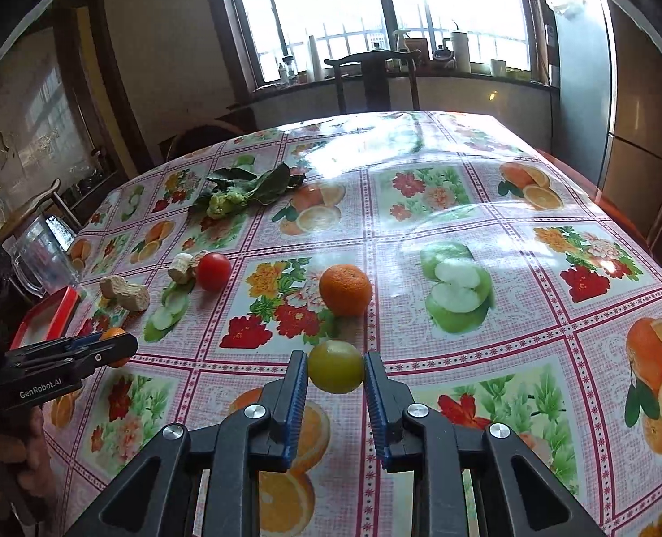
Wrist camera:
How far is the surface at <422, 87> from where the picture was taken, in m?
1.130
depth check: the surface at <352, 66> vs the surface at <148, 276>, which is farther
surface at <352, 66>
How far into the scene is the surface at <298, 353>, counting from the camera, in m?
0.110
how far away is the surface at <367, 74> from the camera in this shot
Use m.
1.084
